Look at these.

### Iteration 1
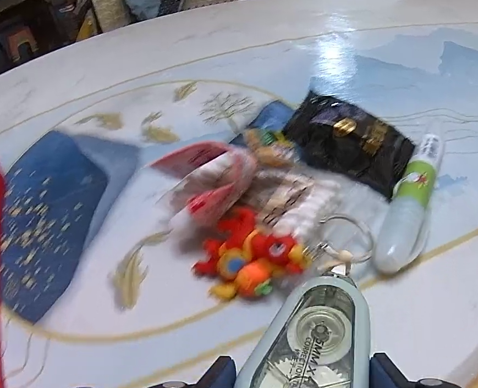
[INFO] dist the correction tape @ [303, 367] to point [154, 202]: 14.3 centimetres

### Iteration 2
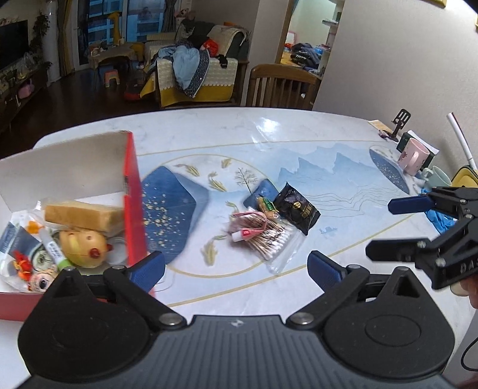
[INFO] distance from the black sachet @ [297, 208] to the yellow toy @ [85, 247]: 28.8 centimetres
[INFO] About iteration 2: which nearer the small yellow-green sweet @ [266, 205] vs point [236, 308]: point [236, 308]

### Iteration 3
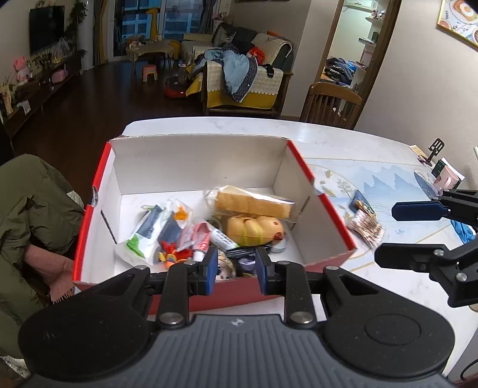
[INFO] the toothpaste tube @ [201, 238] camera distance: 28.0 centimetres
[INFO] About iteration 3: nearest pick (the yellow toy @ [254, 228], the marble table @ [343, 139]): the yellow toy
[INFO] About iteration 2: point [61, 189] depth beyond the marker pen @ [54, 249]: 7.1 centimetres
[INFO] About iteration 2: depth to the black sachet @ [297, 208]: 32.5 centimetres
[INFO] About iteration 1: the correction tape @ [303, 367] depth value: 14.1 centimetres
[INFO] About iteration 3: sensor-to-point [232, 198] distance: 29.0 centimetres
